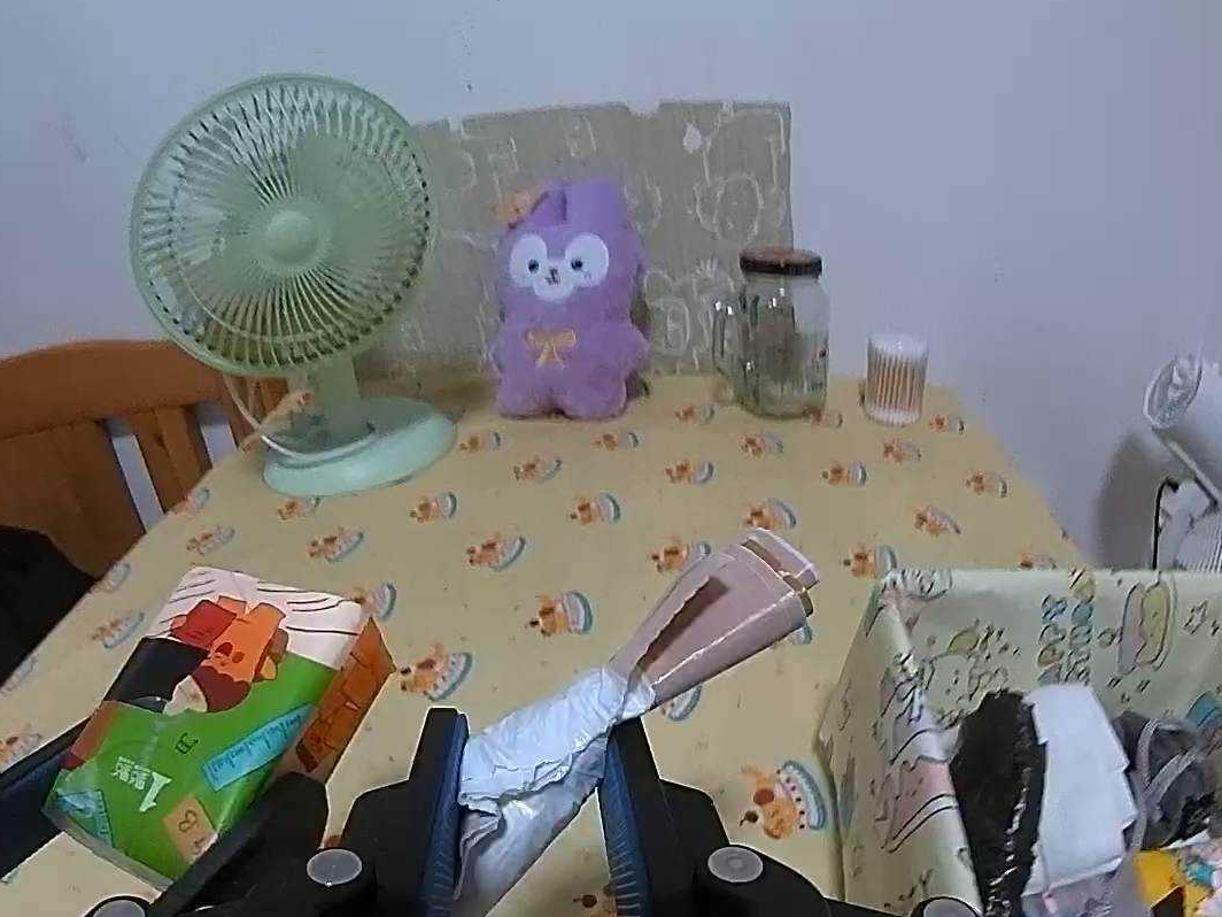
Prompt: Is the yellow printed fabric storage box @ (952, 615) neither left of the centre nor in the exact middle of the photo?
Response: yes

Prompt: If this image were split down the middle into two tiles, which tile would hold the part of the yellow printed fabric storage box @ (952, 615), right or left?
Response: right

